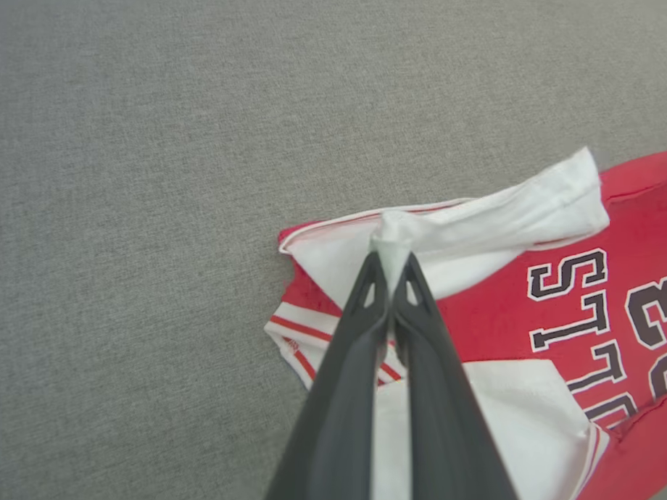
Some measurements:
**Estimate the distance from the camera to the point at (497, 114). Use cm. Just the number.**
25.2

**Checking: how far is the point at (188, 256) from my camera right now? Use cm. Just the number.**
20.0

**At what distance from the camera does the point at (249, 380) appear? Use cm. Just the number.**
18.7

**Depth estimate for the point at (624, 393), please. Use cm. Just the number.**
20.6

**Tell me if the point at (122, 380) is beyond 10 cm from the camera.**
Yes.

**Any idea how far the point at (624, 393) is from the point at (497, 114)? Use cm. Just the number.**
21.2

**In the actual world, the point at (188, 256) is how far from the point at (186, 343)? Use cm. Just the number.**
4.5

